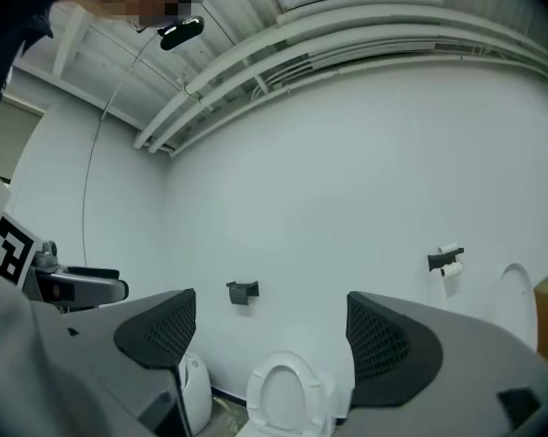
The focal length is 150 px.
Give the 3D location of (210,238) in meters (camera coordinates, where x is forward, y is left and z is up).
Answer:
(1.153, 0.505, -0.159)

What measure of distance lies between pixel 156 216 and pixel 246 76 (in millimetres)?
1628

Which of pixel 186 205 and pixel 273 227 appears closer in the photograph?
pixel 273 227

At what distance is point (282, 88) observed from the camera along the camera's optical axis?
3.363 ft

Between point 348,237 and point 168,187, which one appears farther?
point 168,187

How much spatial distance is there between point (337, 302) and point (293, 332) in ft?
1.026

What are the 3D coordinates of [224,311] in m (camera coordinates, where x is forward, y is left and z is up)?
(0.982, 0.355, -0.679)

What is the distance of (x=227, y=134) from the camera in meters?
1.318

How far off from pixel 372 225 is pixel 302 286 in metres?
0.502

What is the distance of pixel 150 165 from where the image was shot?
1.456 metres

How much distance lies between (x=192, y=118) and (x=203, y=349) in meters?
2.434

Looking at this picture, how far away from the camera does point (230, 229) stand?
1.083 metres

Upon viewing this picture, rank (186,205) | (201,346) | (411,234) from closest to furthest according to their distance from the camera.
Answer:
(411,234), (201,346), (186,205)

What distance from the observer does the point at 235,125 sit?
4.263 feet

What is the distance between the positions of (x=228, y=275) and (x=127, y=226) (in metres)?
1.133

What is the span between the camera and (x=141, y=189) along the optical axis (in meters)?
1.322

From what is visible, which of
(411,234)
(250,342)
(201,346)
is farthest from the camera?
(201,346)

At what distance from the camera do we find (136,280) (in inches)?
42.87

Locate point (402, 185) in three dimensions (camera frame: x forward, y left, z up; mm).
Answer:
(688, -693, 179)

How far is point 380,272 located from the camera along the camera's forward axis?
26.16 inches

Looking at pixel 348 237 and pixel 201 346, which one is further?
pixel 201 346

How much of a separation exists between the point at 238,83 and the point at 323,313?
1.664 metres

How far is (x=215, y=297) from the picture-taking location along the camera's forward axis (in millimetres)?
1035
